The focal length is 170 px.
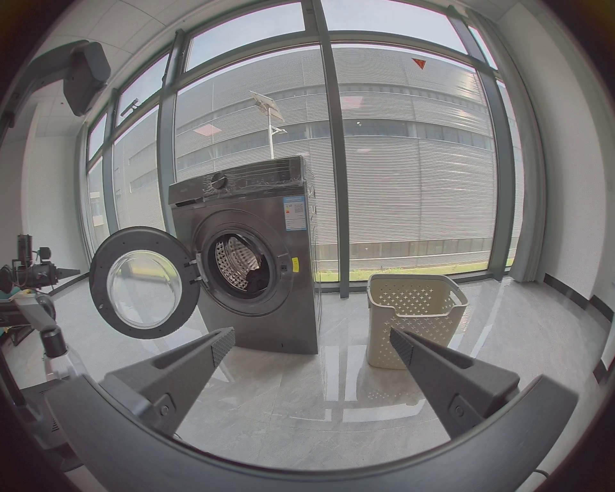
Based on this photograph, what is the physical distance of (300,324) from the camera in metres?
0.646

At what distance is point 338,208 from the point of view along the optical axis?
0.993 m

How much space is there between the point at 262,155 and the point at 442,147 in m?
1.300

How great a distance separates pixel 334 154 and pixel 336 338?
3.401ft

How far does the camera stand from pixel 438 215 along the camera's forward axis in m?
1.016

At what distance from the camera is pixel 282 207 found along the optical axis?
0.523 meters

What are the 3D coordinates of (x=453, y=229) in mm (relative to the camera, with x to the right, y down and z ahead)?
(1121, -129, 1028)

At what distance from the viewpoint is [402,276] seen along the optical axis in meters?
0.692

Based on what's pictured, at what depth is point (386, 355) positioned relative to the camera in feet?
1.813

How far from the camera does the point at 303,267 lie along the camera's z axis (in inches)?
22.50

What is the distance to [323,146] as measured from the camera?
103.6 cm

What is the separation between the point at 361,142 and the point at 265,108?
741 millimetres

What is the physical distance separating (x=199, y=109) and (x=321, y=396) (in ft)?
6.886

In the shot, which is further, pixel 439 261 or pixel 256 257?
pixel 439 261

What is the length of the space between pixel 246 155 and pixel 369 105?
3.057 feet

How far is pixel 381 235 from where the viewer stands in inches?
43.85

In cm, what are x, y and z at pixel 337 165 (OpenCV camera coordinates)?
(17.9, -48.1, 92.9)

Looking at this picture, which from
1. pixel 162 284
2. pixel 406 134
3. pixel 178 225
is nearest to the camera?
pixel 162 284

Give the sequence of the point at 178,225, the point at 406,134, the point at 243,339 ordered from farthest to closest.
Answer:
the point at 406,134
the point at 243,339
the point at 178,225

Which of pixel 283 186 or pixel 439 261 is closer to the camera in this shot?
pixel 283 186

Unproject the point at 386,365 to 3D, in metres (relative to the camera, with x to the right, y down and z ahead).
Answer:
(0.330, 0.502, 0.565)

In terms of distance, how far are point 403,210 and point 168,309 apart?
140.2 cm

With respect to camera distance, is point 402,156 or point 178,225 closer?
point 178,225
